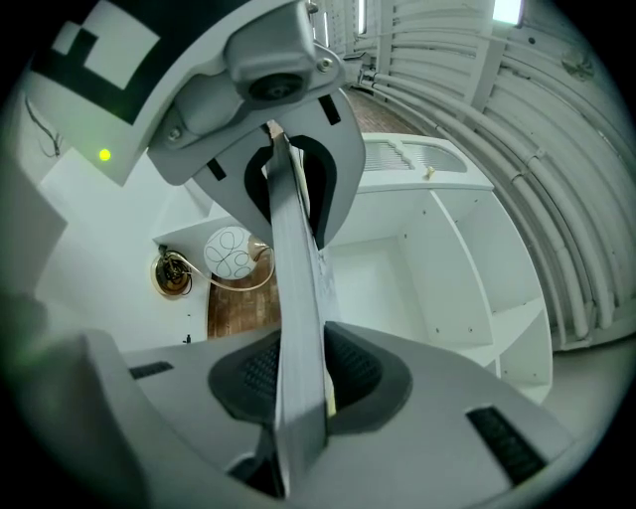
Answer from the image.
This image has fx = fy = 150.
**What's the camera depth reading for pixel column 351, row 337? Tell me briefly.**
Close to 2.6in.

**What's the camera depth reading for pixel column 448, row 177? Tell me briefly.**
Close to 12.4in.

**What's the camera depth reading for pixel column 251, row 288? Tell me briefly.**
Close to 21.6in.

**What's the camera depth reading for pixel column 444, row 167? Tell me briefly.**
Close to 13.9in.

**What's the camera depth reading for pixel column 444, row 190? Tell me briefly.**
Close to 12.8in.

